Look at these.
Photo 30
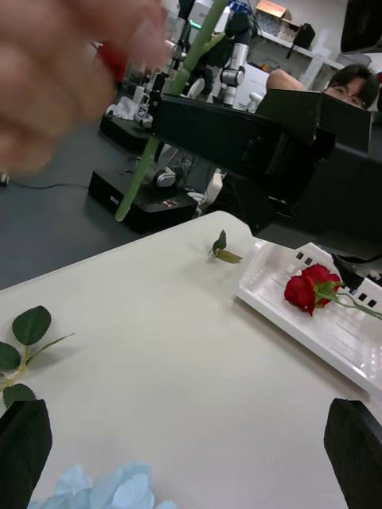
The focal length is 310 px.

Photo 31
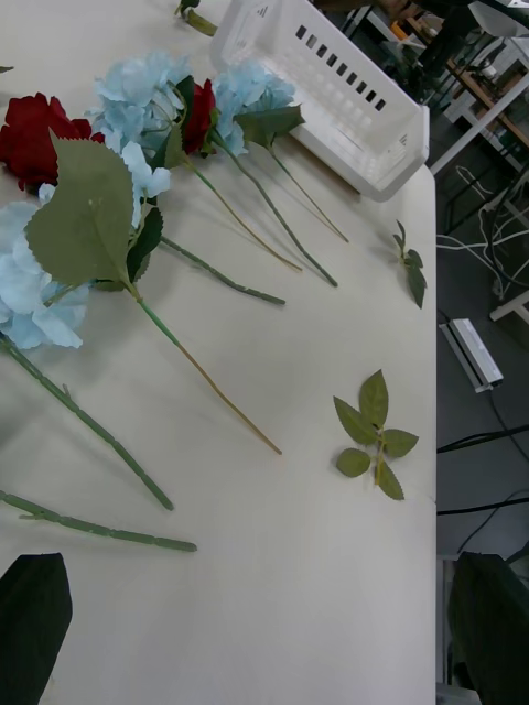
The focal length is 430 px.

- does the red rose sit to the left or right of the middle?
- left
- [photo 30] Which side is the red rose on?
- right
